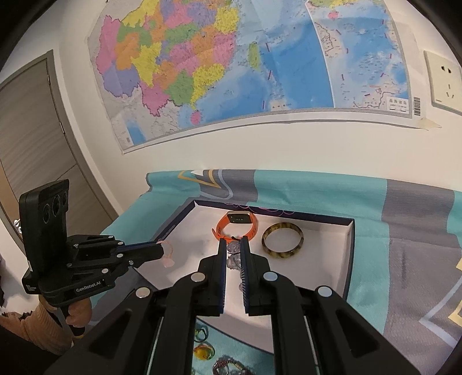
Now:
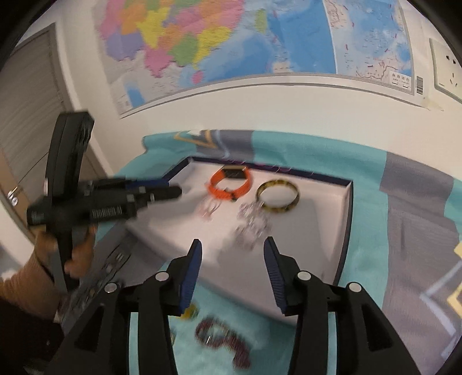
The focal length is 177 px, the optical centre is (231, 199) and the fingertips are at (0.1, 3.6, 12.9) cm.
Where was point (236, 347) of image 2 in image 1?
out of view
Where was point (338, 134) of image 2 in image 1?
[339, 168]
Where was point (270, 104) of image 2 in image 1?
[270, 143]
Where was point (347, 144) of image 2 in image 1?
[348, 177]
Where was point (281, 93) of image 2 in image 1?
[280, 132]
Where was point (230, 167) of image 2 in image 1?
[235, 212]
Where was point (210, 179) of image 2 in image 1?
[217, 225]
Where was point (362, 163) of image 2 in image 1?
[363, 194]
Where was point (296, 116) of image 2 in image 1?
[296, 153]
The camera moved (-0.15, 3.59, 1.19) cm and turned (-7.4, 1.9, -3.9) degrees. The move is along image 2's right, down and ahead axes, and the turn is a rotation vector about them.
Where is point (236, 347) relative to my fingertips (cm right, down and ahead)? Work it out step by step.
Match in image 1: out of view, so can't triangulate
Depth: about 11.8 cm
Right of the camera: about 0.4 cm
Down from the camera: about 13.3 cm
Offset = (right, down, depth) - fingertips = (0.4, 13.3, 11.8) - (0.1, 3.6, 12.9) = (0.3, 9.7, -1.1) cm
If I closed now, would that point be between the fingertips? no
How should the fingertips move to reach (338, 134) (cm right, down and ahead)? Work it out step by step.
Match in image 1: (339, 168)
Lens distortion: too large to triangulate
Depth: about 24.5 cm
Right of the camera: about 18.0 cm
Down from the camera: about -11.0 cm
Offset = (right, down, depth) - fingertips = (18.0, -11.0, 24.5) - (0.1, 3.6, 12.9) = (17.9, -14.6, 11.6) cm
If I closed now, would that point be between the fingertips? no
